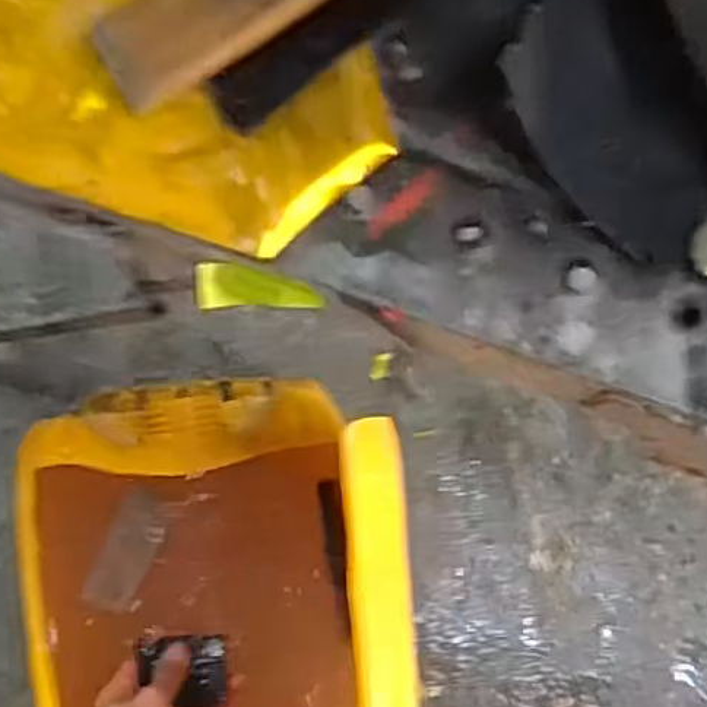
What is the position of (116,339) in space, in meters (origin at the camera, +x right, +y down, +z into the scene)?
(-0.282, -0.003, 1.040)

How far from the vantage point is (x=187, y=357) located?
3.460ft

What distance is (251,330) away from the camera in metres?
1.052

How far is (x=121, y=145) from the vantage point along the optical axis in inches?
14.04

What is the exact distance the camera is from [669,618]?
107.4 centimetres

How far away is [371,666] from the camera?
400 millimetres

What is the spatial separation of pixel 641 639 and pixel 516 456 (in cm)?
30.4

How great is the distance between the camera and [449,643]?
105.2cm

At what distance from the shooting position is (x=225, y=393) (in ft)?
2.770

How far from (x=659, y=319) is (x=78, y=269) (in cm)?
79.5

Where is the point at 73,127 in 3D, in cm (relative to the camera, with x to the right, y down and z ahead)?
(-10.8, -8.1, 35.8)

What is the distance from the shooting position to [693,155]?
37.4cm

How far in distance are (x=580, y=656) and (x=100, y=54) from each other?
963 mm

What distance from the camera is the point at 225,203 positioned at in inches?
13.94

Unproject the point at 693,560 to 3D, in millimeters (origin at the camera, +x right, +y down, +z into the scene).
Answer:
(460, 284, 1087)
